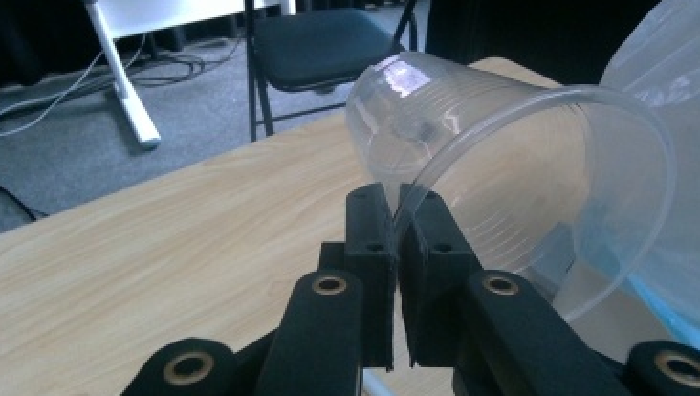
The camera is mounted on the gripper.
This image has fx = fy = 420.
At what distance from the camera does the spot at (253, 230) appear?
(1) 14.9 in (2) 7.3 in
(1)

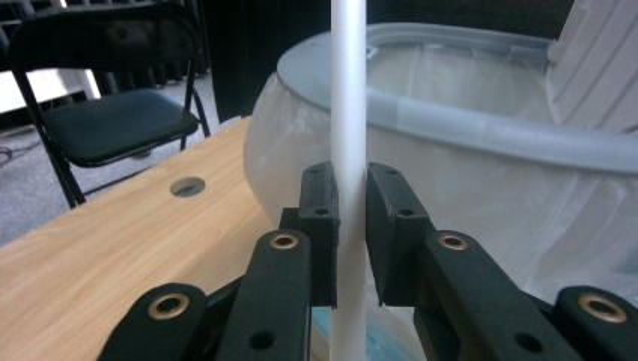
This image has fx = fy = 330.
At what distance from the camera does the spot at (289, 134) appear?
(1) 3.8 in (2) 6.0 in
(2)

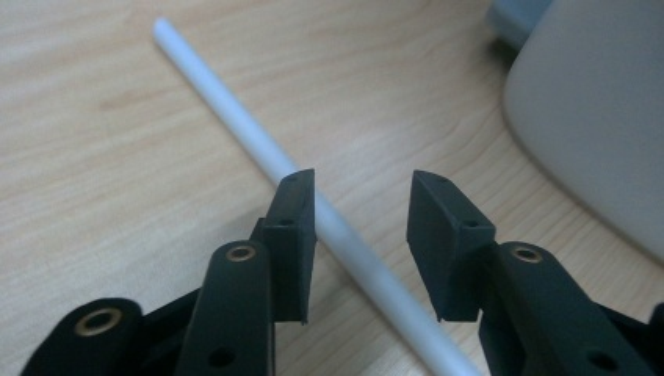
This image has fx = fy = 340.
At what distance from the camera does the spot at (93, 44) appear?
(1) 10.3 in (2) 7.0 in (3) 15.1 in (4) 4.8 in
(2)

